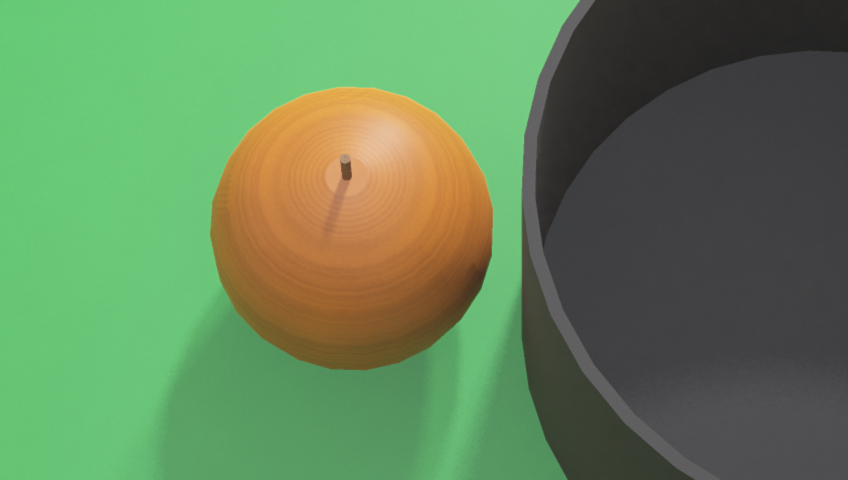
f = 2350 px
- Point (784, 165) — depth?
- The distance from the camera to point (784, 165) comes out to 631 mm.
- Give the depth of point (394, 450) relative to the camera.
- Seen from the camera, point (394, 450) lies at a depth of 606 mm.
- How far from point (664, 126) is point (784, 165)?
- The real-world distance between point (784, 165) and point (664, 126) is approximately 34 mm.
- What's the as-the-crow-flies distance from point (394, 450) to point (21, 351)?
- distance from point (394, 450) to point (21, 351) is roughly 102 mm
